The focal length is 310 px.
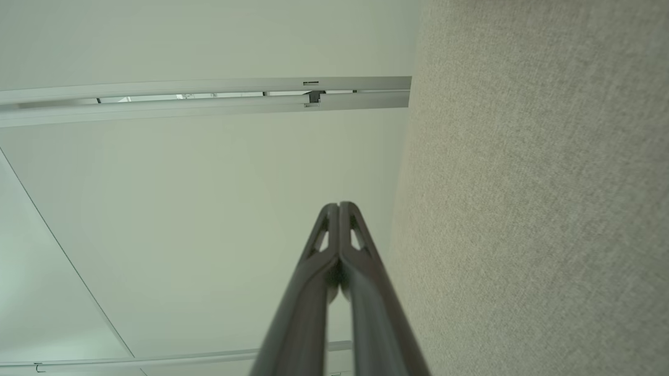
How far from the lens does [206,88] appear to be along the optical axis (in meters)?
0.690

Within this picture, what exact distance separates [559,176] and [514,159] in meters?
0.034

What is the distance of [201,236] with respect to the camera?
89.2 cm

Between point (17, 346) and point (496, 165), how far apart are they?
5.567 ft

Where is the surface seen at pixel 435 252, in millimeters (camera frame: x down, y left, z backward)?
(65, -100, -306)

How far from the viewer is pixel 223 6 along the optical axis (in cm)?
60.7

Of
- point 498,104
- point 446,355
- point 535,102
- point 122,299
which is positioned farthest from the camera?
point 122,299

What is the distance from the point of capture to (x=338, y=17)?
25.05 inches

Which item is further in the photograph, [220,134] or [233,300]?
[233,300]

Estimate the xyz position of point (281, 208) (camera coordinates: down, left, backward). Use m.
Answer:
(0.061, 0.153, -0.872)

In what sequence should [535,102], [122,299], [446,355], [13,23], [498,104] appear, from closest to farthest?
[535,102] → [498,104] → [446,355] → [13,23] → [122,299]

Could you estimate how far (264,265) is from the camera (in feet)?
3.207

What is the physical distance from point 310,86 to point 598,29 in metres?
0.626

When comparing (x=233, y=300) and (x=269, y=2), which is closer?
(x=269, y=2)

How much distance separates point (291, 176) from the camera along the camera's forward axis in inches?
32.32

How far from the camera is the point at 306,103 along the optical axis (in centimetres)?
72.2

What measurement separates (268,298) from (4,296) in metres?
0.877

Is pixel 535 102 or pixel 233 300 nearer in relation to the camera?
pixel 535 102

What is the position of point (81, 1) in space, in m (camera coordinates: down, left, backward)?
(-0.376, 0.509, -0.578)

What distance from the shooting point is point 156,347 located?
113.1 cm

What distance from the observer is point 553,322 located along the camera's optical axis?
16.4 cm

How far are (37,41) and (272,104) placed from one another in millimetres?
510

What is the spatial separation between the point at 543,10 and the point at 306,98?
1.961ft
